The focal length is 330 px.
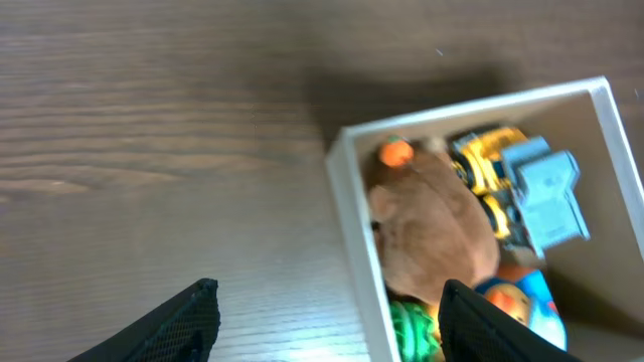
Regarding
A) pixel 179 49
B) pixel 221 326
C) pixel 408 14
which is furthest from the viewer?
pixel 408 14

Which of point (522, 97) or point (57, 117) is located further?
point (57, 117)

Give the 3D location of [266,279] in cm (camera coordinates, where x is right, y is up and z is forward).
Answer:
(-5.0, -8.3, 27.8)

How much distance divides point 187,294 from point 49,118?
0.286m

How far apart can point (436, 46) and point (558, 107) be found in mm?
126

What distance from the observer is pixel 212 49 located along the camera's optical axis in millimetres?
294

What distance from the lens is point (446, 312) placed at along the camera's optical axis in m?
0.089

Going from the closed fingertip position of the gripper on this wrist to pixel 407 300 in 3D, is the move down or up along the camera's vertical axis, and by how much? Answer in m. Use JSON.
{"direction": "down", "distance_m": 0.059}

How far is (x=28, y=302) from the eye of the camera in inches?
10.06

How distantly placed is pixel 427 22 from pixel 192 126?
246 mm

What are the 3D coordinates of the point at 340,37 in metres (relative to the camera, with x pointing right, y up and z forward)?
(0.015, 0.137, 0.310)

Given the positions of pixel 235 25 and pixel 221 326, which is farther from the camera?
pixel 235 25

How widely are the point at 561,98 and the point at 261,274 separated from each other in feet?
0.881

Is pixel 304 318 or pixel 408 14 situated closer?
pixel 304 318

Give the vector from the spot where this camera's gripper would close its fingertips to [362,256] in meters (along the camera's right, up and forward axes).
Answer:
(0.026, -0.016, 0.121)

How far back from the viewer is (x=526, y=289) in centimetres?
24.0

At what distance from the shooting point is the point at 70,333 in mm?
256

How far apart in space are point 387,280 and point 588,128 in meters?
0.179

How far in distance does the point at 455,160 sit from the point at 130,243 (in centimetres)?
28.5

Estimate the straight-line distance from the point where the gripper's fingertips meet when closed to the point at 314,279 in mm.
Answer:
194

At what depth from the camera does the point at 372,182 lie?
0.915 feet

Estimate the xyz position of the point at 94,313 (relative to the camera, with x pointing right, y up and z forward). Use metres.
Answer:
(-0.185, -0.106, 0.260)

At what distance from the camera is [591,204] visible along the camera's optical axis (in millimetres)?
239

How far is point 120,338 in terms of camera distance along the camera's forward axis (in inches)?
2.42

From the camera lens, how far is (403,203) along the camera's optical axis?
0.228 m

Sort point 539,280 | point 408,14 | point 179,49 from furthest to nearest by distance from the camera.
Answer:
1. point 408,14
2. point 179,49
3. point 539,280

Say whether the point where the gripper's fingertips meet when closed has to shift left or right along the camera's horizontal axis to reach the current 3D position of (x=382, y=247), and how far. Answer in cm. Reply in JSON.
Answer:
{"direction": "right", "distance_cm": 4.4}
